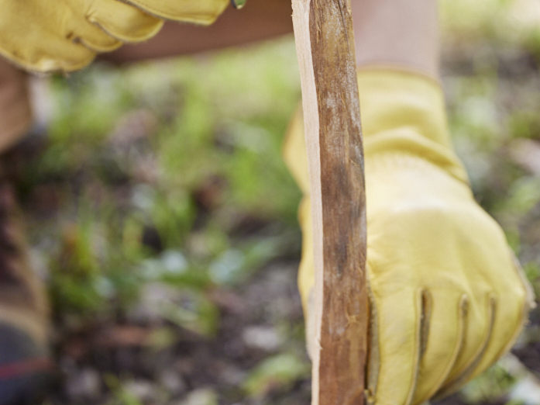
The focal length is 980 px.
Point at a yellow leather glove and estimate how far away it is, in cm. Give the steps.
Pixel: (420, 252)
Opposite edges: (383, 68), (442, 392)
Span in pixels = √((442 - 383)² + (392 - 68)²) = 329 px
Real span ≈ 17.7 cm
Depth = focal length × real span / span in pixels = 980 × 17.7 / 329 = 52.7 cm
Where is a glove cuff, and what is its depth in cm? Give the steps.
Pixel: (390, 122)
Opposite edges: (284, 140), (444, 112)
Span in pixels = √((444 - 284)² + (140 - 112)²) = 162 px
Real span ≈ 9.6 cm
Depth = focal length × real span / span in pixels = 980 × 9.6 / 162 = 58.1 cm
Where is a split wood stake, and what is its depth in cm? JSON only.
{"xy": [328, 169], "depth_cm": 47.7}
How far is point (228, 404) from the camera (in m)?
0.664
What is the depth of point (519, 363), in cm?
65.7
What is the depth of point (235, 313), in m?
0.748
